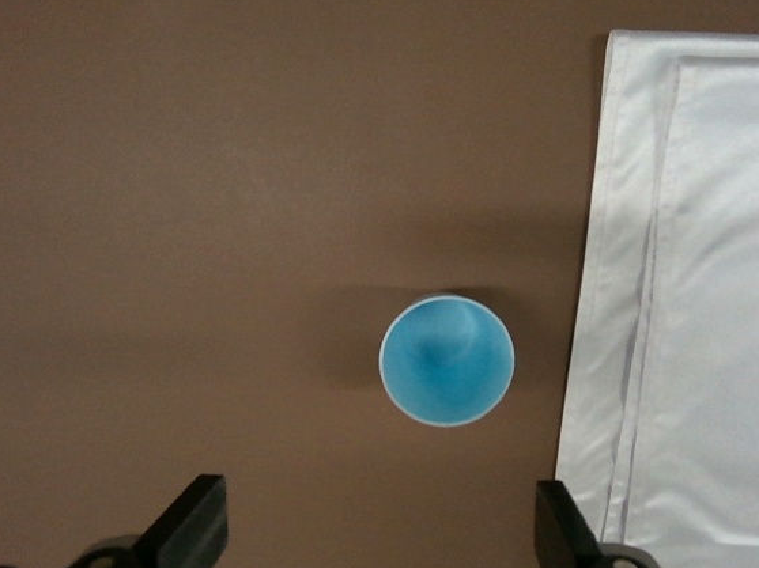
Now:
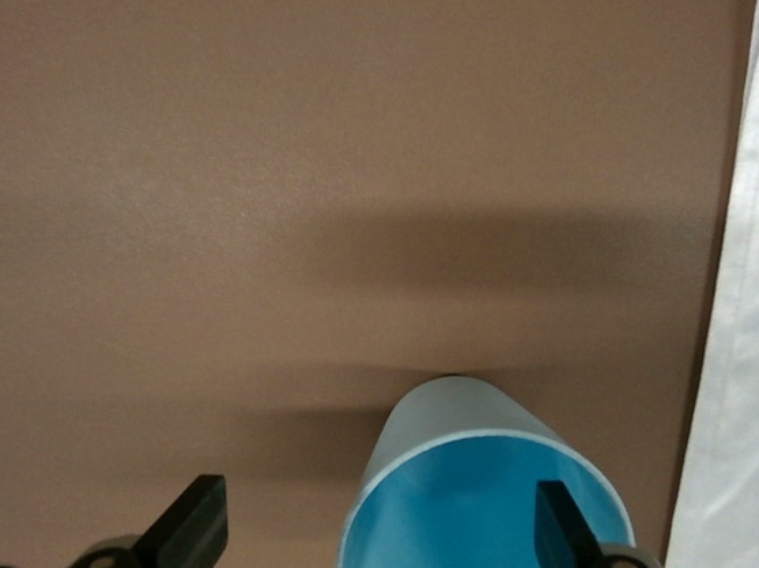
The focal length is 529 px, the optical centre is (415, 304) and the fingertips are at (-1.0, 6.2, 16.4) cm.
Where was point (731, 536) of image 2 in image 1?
[602, 384]
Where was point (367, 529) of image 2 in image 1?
[389, 368]
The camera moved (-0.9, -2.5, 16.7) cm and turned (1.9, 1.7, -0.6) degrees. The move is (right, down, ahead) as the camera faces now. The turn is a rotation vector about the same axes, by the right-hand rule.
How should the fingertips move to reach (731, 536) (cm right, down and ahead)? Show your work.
Match in image 1: (602, 384)
Lens distortion: small
Corrected for the turn = (602, 384) rotated by (-1.9, -1.7, 0.6) degrees = (585, 403)
Disparity in x = 585 - 731 = -146 px
Pixels from centre = 585 - 415 = 170 px
Depth = (focal length × move right - pixels from centre × move ahead) / disparity = (529 × (-0.9) - 170 × 16.7) / (-146) = (-476.1 - 2839) / (-146) = -3315.1 / (-146) = 22.7 cm
Right of the camera ≈ 13.7 cm
Down from the camera ≈ 10.1 cm
From the fingertips = (right, down, depth) - fingertips = (13.7, 10.1, 22.7) - (-1.0, 6.2, 16.4) = (14.7, 3.9, 6.3) cm
Between the fingers? no
